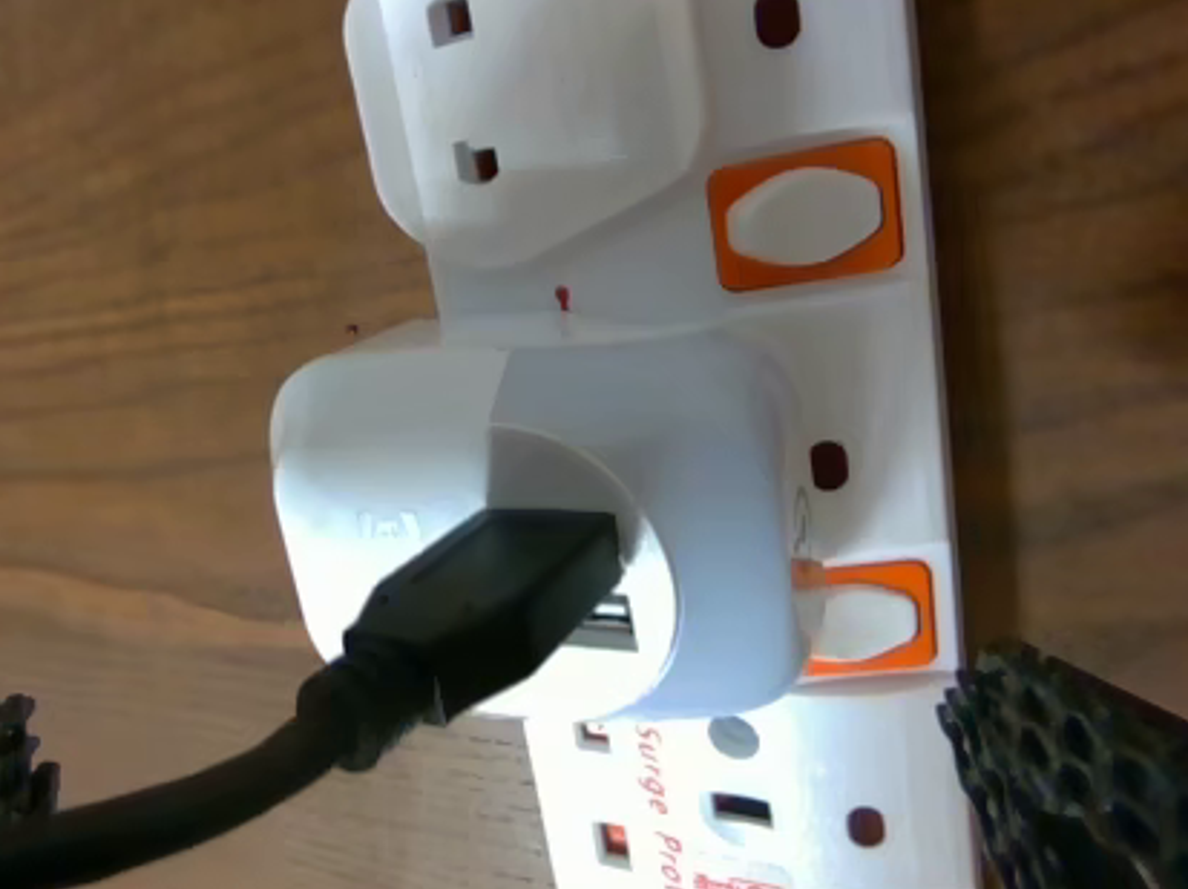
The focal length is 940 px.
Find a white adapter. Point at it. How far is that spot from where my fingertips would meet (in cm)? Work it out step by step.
Where the fingertips would meet: pixel (458, 750), depth ~ 9.5 cm
White adapter: pixel (631, 61), depth ~ 11.0 cm
Ahead = object depth - fingertip depth = 11.0 - 9.5 = 1.5 cm
Right of the fingertips ~ 2.0 cm
Down from the fingertips ~ -7.6 cm
Total distance = sqrt(ahead**2 + right**2 + down**2) = sqrt(1.5**2 + 2.0**2 + (-7.6)**2) = 8.0 cm
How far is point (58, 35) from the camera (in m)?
0.194
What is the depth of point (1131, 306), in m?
0.119
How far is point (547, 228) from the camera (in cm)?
12.3
